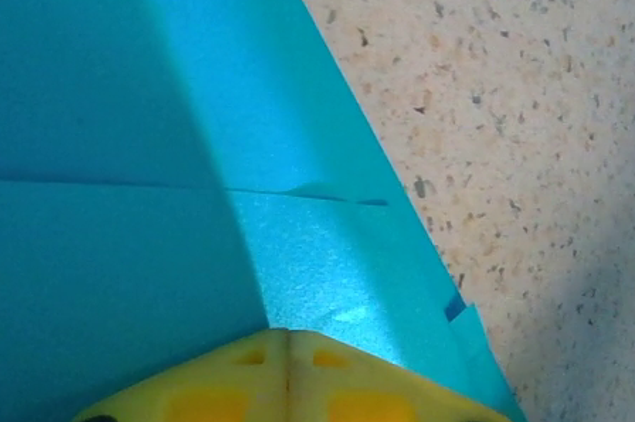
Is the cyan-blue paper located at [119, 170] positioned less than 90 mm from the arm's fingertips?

yep

